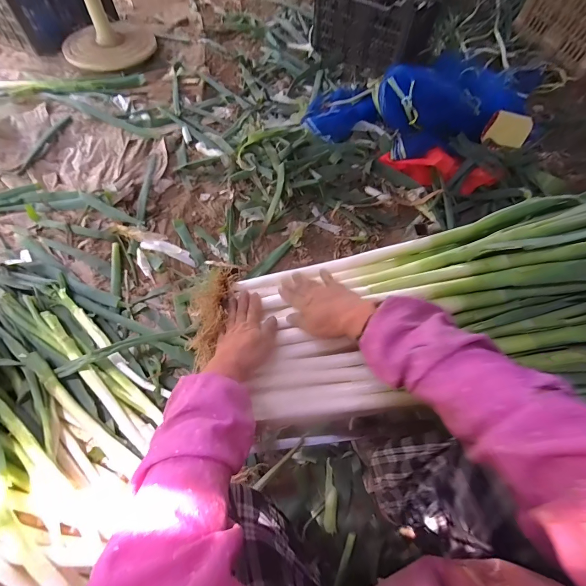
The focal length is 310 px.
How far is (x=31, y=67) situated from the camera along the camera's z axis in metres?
1.345

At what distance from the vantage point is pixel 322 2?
130.0cm

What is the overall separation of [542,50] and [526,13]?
8.15 inches

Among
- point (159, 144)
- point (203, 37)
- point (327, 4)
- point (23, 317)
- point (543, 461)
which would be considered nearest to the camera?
point (543, 461)

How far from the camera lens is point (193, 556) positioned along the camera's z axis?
228mm

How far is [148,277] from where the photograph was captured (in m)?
0.921

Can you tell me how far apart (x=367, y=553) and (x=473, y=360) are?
628 millimetres

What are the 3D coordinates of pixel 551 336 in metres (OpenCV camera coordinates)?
(0.344, 0.057, 0.410)

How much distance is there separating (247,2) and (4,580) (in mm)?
2350

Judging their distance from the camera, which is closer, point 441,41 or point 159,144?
point 159,144

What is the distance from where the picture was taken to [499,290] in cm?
43.0

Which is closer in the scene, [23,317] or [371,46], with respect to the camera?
[23,317]

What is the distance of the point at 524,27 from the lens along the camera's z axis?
1521 millimetres

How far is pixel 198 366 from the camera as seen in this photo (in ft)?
1.540

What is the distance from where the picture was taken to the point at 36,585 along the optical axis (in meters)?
0.497

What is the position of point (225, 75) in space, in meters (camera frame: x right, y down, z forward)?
(-0.294, -0.951, 1.352)

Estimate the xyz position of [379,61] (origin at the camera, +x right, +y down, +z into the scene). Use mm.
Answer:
(374, -1005, 1337)

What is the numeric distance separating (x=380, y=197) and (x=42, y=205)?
112.0 cm

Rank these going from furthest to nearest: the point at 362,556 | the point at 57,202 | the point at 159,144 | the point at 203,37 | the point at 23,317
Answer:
the point at 203,37
the point at 159,144
the point at 57,202
the point at 23,317
the point at 362,556

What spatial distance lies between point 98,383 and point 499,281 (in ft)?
2.781

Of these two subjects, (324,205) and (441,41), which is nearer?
(324,205)

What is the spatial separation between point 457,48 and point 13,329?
2034mm

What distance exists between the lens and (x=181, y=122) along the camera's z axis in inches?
46.55
